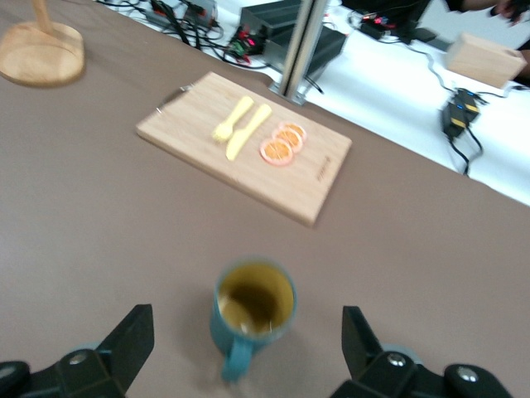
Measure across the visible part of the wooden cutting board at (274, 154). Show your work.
Actual size ≈ 32.7 cm
Endpoints: (172, 101), (332, 184)
Size in the image = √((332 - 172)² + (184 - 101)²) = 180 px
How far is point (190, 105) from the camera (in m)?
0.59
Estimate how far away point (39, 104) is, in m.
0.53
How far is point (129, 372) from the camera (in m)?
0.13
